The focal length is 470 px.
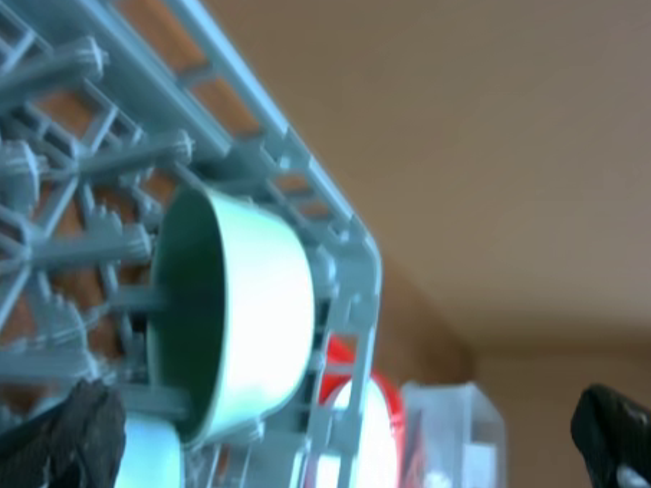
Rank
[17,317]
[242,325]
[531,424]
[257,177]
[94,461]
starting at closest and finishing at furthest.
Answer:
[94,461], [242,325], [17,317], [257,177], [531,424]

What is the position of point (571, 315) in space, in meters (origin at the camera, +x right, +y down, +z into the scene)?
(0.448, 0.130, 0.821)

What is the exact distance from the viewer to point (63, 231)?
24.7cm

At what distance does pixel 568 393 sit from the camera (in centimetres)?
104.2

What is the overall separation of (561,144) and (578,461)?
2.787ft

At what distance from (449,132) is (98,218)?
12.49 inches

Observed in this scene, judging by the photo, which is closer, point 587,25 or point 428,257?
point 587,25

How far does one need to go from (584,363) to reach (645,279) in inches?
18.41

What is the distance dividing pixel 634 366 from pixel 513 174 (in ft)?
2.596

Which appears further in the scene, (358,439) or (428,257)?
(428,257)

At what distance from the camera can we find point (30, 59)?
0.237 m

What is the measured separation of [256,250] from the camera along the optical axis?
195 mm

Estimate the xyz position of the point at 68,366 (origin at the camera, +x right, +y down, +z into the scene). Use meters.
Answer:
(-0.091, 0.043, 0.169)

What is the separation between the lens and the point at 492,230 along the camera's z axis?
1.944ft

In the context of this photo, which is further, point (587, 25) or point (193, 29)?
point (587, 25)

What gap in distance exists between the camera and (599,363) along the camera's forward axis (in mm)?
1034

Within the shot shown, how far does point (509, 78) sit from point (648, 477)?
1.179 ft

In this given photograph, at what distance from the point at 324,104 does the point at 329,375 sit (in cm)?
23.9

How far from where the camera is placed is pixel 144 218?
0.964 ft

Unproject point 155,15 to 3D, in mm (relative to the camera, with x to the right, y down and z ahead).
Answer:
(-102, -139, 286)

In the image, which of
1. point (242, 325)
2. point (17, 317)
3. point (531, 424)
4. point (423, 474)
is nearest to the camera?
point (242, 325)

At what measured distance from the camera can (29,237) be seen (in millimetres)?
228

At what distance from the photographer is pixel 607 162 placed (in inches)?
17.52
